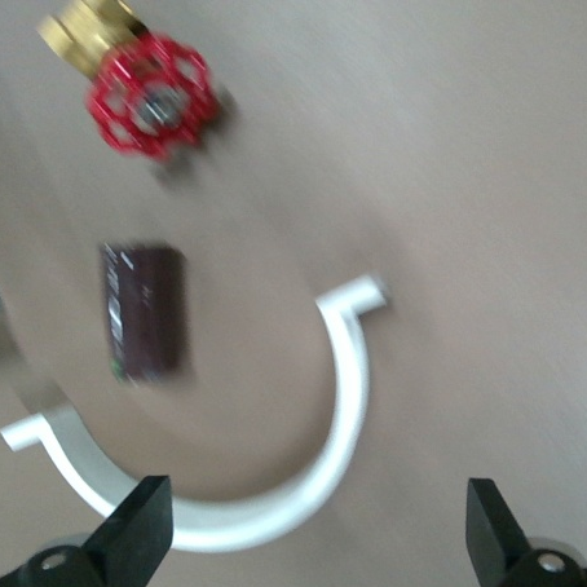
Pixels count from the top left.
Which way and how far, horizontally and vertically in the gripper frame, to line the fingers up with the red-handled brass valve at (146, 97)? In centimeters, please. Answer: left by 6.8 centimeters and up by 14.3 centimeters
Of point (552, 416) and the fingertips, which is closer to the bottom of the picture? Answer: the fingertips
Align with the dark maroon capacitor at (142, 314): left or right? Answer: left
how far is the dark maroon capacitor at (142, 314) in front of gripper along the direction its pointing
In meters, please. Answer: approximately 0.064 meters
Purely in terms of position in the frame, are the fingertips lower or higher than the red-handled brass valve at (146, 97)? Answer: lower
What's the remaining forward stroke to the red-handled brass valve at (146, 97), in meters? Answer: approximately 0.039 meters
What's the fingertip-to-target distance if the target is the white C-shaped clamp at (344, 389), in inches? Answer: approximately 2.3 inches
